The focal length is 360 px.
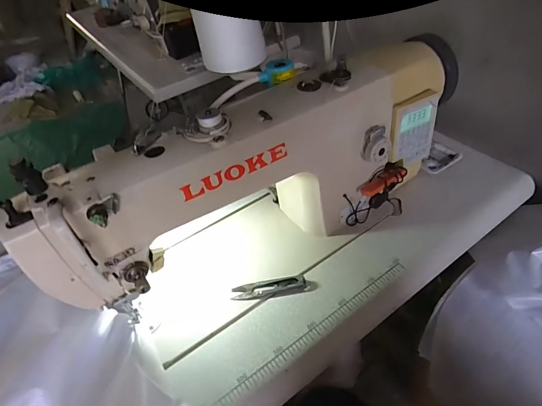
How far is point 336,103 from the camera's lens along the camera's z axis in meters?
0.433

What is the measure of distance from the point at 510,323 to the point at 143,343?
567 millimetres

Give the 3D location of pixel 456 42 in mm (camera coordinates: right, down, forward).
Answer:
(453, -393, 838)

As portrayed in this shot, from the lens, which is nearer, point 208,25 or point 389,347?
point 208,25

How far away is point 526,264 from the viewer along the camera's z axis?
0.587m

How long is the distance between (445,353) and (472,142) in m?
0.552

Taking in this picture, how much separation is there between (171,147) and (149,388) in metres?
0.258

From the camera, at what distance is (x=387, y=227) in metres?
0.547

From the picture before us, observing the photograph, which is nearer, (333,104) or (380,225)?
(333,104)

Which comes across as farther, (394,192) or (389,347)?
(389,347)

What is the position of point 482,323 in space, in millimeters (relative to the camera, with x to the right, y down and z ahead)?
(366, 208, 590)

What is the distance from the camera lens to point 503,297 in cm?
58.1

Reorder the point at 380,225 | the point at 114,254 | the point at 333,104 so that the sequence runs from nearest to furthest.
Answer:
the point at 114,254
the point at 333,104
the point at 380,225

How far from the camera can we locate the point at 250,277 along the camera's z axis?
0.550 m

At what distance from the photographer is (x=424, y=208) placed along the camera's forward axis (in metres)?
0.558

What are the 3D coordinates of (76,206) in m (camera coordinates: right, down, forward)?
(-0.175, 0.003, 0.343)

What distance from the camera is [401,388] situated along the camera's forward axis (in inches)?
41.63

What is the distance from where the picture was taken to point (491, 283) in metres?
0.605

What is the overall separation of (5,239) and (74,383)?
0.186m

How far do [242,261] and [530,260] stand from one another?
19.52 inches

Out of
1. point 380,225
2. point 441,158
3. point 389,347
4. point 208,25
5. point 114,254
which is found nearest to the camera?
point 114,254

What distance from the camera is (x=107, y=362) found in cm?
45.0

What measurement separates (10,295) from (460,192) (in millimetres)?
700
